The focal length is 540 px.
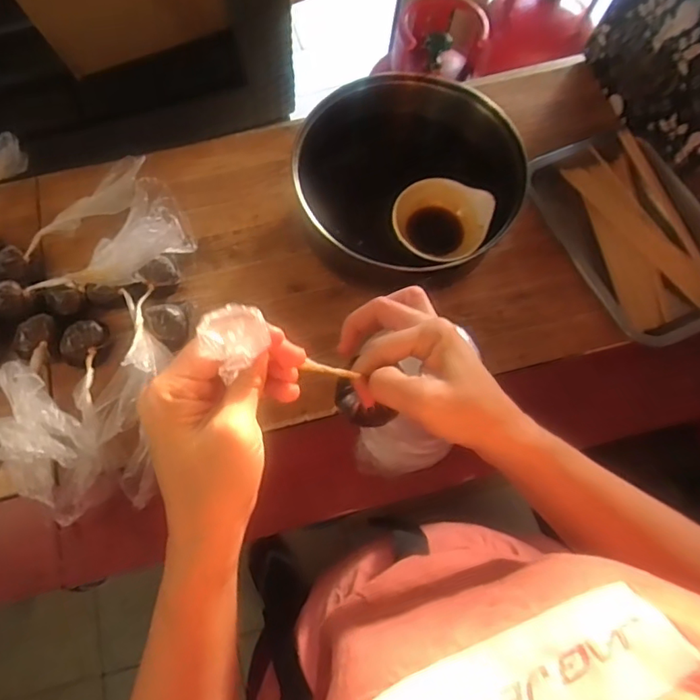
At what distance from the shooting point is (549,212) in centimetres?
66.3

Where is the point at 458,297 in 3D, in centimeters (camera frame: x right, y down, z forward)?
(12.2, -6.7, 64.9)

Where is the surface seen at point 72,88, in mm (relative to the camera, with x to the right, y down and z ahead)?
(-435, -410, 753)

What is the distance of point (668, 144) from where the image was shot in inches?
26.65

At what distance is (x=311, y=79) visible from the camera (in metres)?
1.84

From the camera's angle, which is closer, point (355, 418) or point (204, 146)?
point (355, 418)

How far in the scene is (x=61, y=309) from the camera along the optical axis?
0.57m

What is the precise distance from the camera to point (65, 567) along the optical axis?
541 millimetres

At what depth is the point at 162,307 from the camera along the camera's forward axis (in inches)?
22.93

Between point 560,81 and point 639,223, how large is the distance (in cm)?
24.1

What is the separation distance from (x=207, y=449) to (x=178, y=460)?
0.65 inches

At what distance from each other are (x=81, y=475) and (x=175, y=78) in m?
0.59

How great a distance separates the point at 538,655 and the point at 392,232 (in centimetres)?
42.4

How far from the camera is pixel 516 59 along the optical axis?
1310 millimetres

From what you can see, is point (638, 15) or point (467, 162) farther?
point (638, 15)

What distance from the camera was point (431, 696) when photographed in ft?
0.87

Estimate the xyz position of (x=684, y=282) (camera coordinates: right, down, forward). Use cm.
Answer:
(38.8, -8.8, 68.3)

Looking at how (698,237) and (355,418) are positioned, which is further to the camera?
(698,237)

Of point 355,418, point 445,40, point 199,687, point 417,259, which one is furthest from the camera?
point 445,40

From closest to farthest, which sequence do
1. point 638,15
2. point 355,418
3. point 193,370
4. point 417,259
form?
1. point 193,370
2. point 355,418
3. point 417,259
4. point 638,15

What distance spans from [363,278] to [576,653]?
0.43 meters

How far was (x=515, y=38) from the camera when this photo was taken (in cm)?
131.8

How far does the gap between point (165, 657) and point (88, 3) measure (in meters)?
0.77
